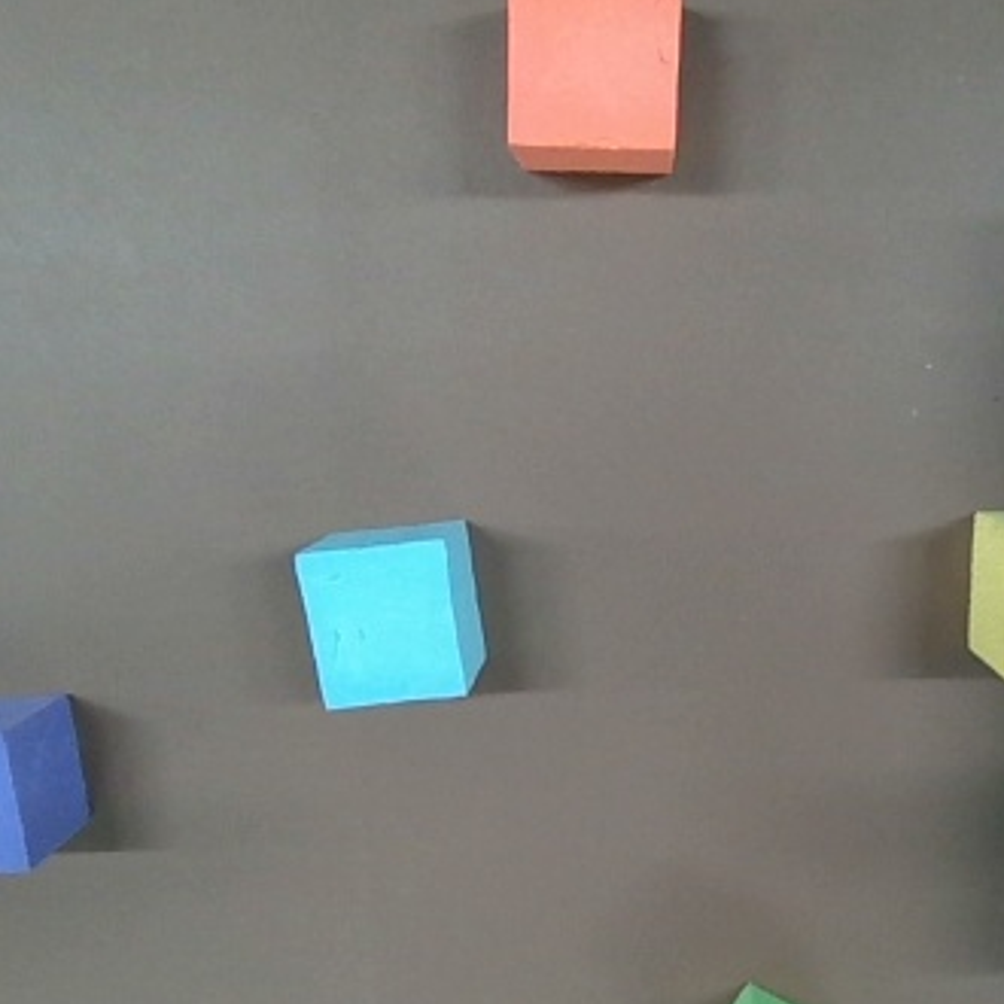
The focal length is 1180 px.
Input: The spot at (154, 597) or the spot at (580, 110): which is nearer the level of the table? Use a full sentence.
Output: The one that's lower is the spot at (154, 597).
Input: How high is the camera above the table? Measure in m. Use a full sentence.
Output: The lens's height over the table is 0.505 meters.
